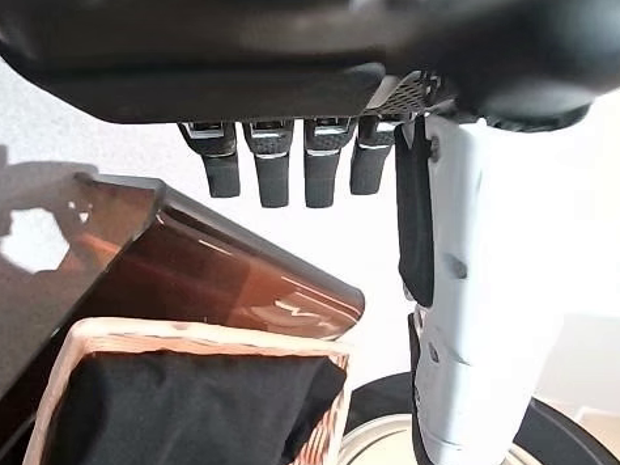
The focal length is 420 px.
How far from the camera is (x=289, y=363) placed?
1.088ft

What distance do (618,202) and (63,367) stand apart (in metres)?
1.392

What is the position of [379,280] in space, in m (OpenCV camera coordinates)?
(0.174, 0.123, 1.051)

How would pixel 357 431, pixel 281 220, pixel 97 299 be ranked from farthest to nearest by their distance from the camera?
pixel 281 220, pixel 357 431, pixel 97 299

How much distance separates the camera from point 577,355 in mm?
1145

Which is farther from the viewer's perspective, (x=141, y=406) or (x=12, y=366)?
(x=12, y=366)

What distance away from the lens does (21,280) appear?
521 mm

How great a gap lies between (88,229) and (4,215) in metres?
0.100

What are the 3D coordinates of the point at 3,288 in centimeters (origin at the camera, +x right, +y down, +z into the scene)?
(-39.1, 7.2, 50.8)

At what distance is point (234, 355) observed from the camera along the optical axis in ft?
0.994

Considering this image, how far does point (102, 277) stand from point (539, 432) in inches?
17.14

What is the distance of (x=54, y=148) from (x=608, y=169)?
1.320 meters

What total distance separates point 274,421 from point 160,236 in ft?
0.552

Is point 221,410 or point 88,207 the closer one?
point 221,410

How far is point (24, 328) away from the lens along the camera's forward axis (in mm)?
525

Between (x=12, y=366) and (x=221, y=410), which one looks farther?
(x=12, y=366)

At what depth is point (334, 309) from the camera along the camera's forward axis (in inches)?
17.36

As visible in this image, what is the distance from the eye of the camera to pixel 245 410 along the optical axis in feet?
0.989

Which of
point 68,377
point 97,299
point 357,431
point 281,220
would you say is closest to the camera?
point 68,377

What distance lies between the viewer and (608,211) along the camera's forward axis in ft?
3.960

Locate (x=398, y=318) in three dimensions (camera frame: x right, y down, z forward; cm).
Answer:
(23.1, 22.9, 110.6)

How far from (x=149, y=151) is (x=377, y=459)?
530 mm

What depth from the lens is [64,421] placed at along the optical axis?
22.4 centimetres
